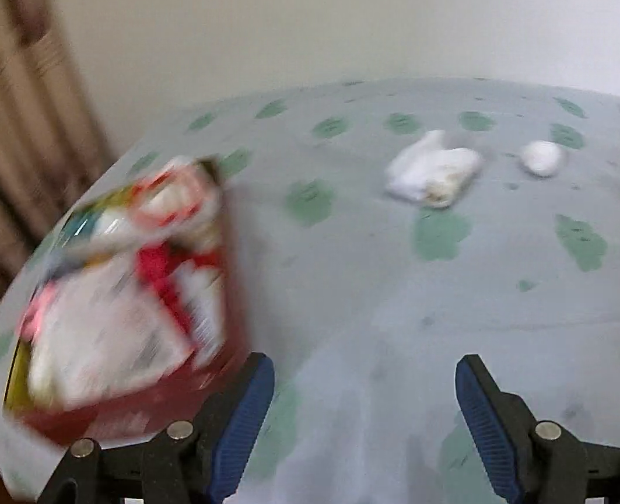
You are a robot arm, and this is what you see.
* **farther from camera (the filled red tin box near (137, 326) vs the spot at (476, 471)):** filled red tin box near (137, 326)
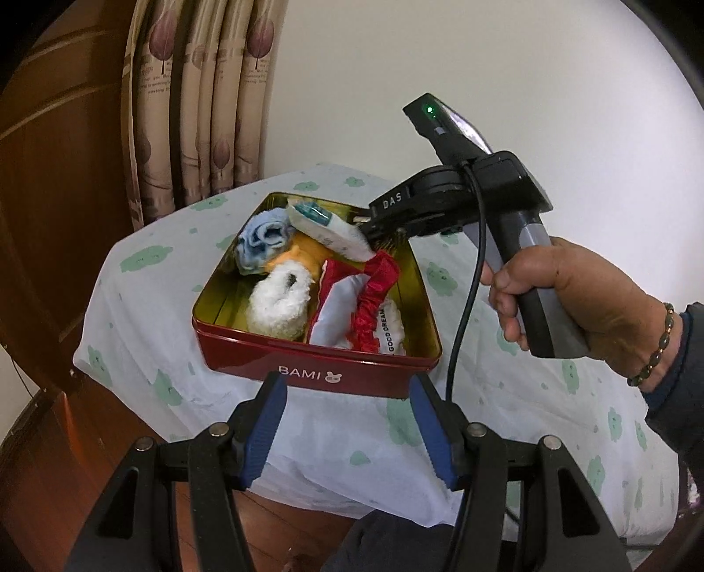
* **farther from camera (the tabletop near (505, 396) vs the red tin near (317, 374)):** tabletop
